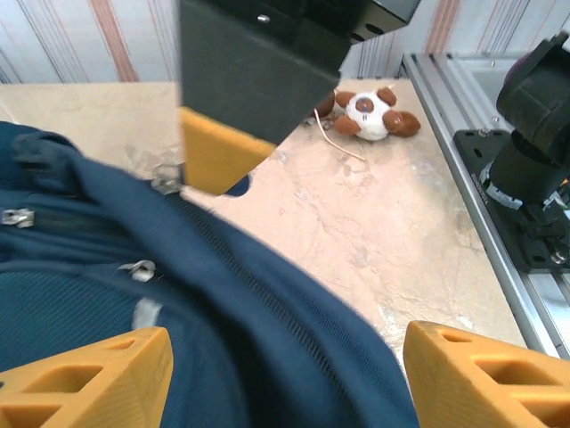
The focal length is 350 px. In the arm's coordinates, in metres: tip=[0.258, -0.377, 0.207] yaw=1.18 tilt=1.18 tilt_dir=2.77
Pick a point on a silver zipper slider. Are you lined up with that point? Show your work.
Silver zipper slider: at (20, 218)
Where the gripper would land if lowered vertically: below the image
Error right in the image ≈ -0.137 m
Error up in the image ≈ 0.076 m
Image right, in the arm's axes = (cos(yaw), sin(yaw)) = (cos(1.18), sin(1.18)) = (0.381, 0.925)
Image up, in the arm's axes = (-sin(yaw), cos(yaw)) = (-0.925, 0.381)
Move = error right × image right + error up × image up = -0.137 × (0.381, 0.925) + 0.076 × (-0.925, 0.381) = (-0.122, -0.098) m
New position = tip + move = (0.258, -0.377) + (-0.122, -0.098) = (0.136, -0.475) m
Length of the move = √((-0.122)² + (-0.098)²) = 0.156 m
Lined up (within 0.02 m)? 0.156 ≥ 0.02, so no
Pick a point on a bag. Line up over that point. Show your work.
Bag: at (105, 256)
Where the gripper would land if lowered vertically: below the image
Error right in the image ≈ -0.091 m
Error up in the image ≈ 0.060 m
Image right, in the arm's axes = (cos(yaw), sin(yaw)) = (cos(1.18), sin(1.18)) = (0.381, 0.925)
Image up, in the arm's axes = (-sin(yaw), cos(yaw)) = (-0.925, 0.381)
Move = error right × image right + error up × image up = -0.091 × (0.381, 0.925) + 0.060 × (-0.925, 0.381) = (-0.090, -0.061) m
New position = tip + move = (0.258, -0.377) + (-0.090, -0.061) = (0.168, -0.438) m
Length of the move = √((-0.090)² + (-0.061)²) = 0.109 m
Lined up to begin with (within 0.02 m)? 0.109 ≥ 0.02, so no
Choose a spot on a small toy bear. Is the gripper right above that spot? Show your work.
Small toy bear: at (369, 118)
Where the gripper would land if lowered vertically: below the image
Error right in the image ≈ 0.096 m
Error up in the image ≈ 0.322 m
Image right, in the arm's axes = (cos(yaw), sin(yaw)) = (cos(1.18), sin(1.18)) = (0.381, 0.925)
Image up, in the arm's axes = (-sin(yaw), cos(yaw)) = (-0.925, 0.381)
Move = error right × image right + error up × image up = 0.096 × (0.381, 0.925) + 0.322 × (-0.925, 0.381) = (-0.261, 0.211) m
New position = tip + move = (0.258, -0.377) + (-0.261, 0.211) = (-0.003, -0.166) m
Length of the move = √((-0.261)² + 0.211²) = 0.336 m
Lined up (within 0.02 m)? 0.336 ≥ 0.02, so no
